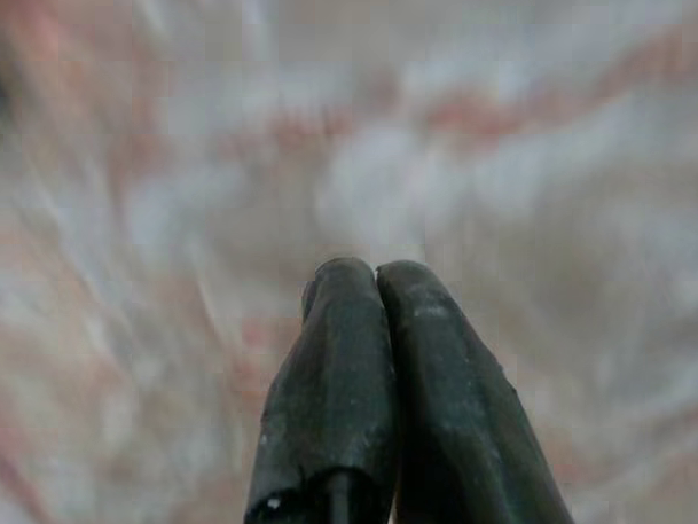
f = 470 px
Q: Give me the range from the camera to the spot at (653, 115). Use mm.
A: Depth: 162 millimeters.
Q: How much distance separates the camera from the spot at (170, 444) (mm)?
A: It's about 268 millimeters away.
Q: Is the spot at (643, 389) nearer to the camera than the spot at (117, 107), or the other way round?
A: the spot at (117, 107)
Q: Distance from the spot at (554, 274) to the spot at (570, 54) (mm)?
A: Roughly 92 millimeters.
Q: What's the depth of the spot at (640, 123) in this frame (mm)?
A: It's roughly 164 millimeters from the lens.
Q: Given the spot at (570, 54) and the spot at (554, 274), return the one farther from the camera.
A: The spot at (554, 274), I'd say.
